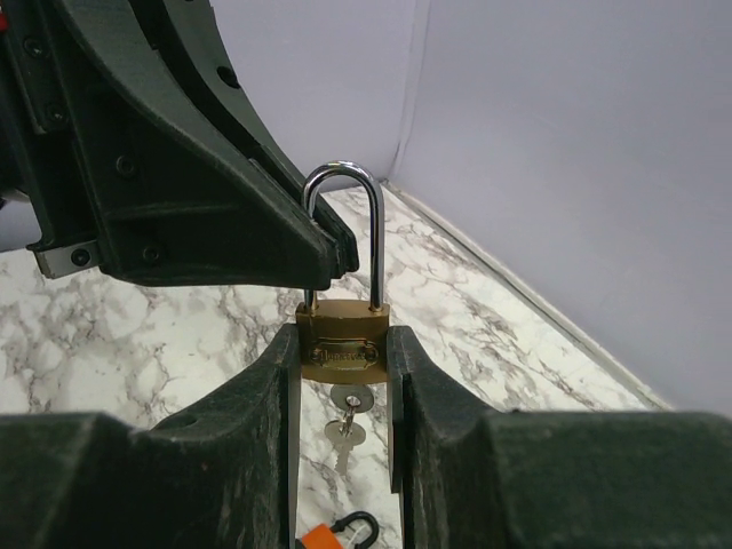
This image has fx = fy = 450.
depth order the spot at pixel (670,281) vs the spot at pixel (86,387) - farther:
the spot at pixel (670,281)
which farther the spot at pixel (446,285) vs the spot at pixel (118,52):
the spot at pixel (446,285)
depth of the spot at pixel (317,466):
0.434 m
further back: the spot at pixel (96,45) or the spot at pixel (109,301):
the spot at pixel (109,301)
